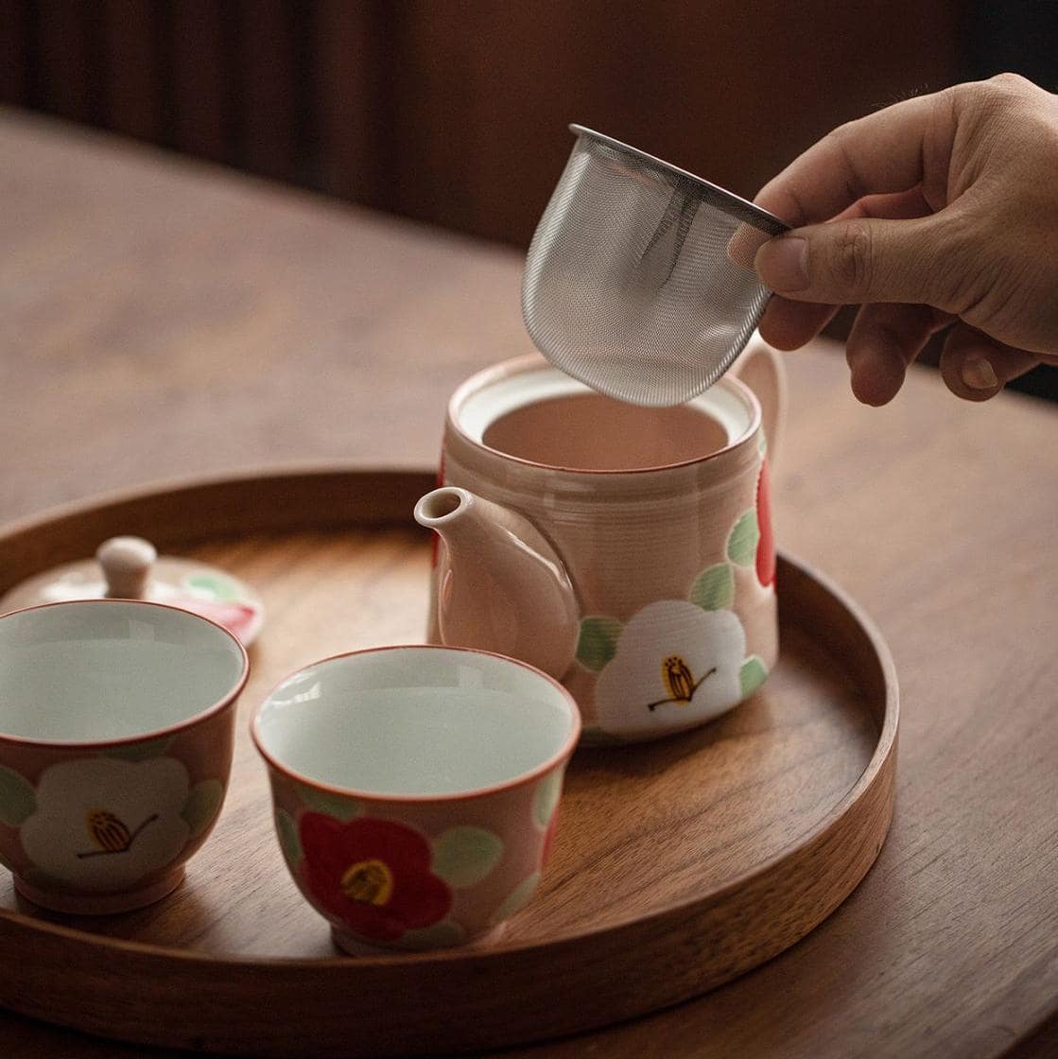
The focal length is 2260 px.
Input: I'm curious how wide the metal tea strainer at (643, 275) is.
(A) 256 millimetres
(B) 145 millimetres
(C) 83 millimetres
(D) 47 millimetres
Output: C
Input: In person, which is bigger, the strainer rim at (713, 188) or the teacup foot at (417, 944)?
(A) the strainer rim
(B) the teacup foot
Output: A
